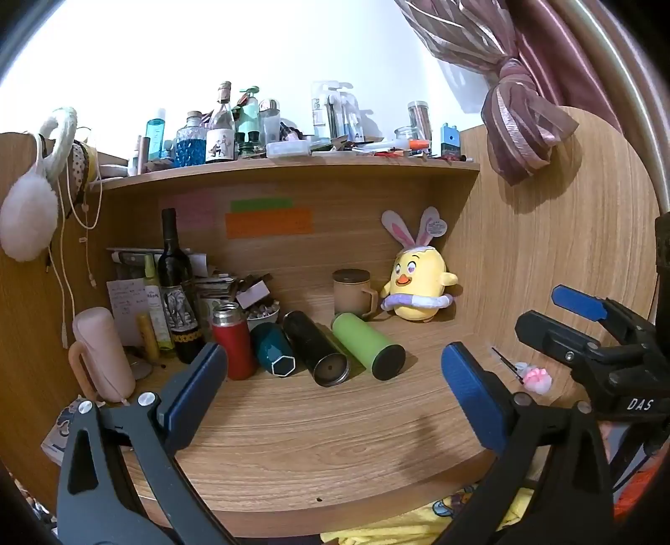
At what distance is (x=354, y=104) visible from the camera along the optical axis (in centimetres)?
53.3

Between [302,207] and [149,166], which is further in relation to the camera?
[302,207]

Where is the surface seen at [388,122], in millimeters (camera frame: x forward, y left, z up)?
(615, -149, 417)

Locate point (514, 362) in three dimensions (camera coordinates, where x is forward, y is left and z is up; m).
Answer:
(0.385, -0.345, -0.170)

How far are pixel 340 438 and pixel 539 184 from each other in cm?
48.5

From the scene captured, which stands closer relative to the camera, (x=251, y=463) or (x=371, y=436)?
(x=251, y=463)

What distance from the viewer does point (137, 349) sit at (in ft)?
1.388

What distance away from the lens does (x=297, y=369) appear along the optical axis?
1.436ft

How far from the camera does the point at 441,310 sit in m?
0.649

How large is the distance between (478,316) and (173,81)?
97.6 cm

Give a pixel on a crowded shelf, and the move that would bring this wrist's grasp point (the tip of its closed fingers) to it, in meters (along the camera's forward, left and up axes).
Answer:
[293,166], offset (0.247, 0.064, 0.203)

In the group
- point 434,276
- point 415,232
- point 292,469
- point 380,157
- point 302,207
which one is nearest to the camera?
point 292,469

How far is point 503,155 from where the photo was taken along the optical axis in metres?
0.289

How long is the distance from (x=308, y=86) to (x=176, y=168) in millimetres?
429

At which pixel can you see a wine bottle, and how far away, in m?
(176, 285), 0.395 m

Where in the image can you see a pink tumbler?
(103,352)

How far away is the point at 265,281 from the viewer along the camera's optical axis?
0.619 m

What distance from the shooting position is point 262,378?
0.408 metres

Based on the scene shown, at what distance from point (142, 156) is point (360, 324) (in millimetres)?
523

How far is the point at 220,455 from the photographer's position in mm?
238

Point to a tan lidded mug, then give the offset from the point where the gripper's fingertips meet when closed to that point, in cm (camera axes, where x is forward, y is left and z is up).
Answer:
[352,291], offset (45.4, -4.1, -0.7)

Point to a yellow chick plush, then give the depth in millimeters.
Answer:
[419, 287], 554 millimeters

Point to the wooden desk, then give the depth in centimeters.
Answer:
[335, 440], 27.7 centimeters
